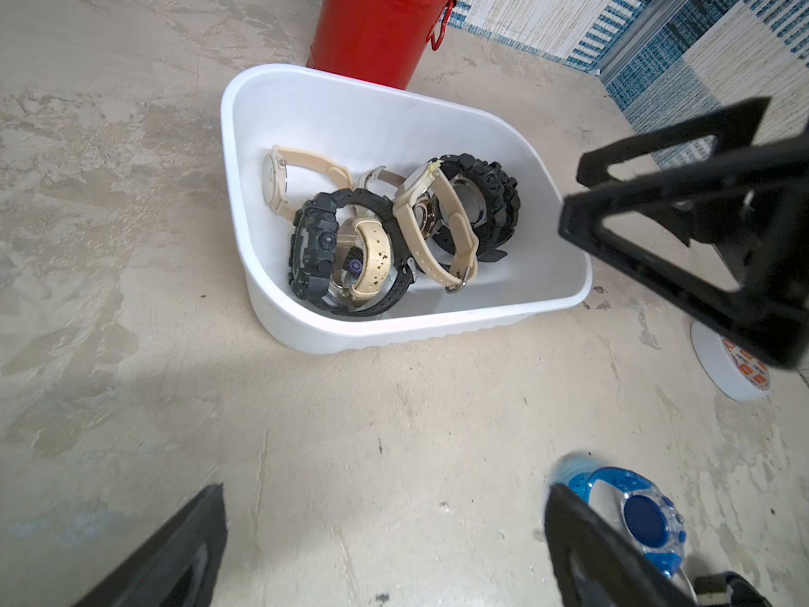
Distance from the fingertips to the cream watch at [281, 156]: 203 mm.
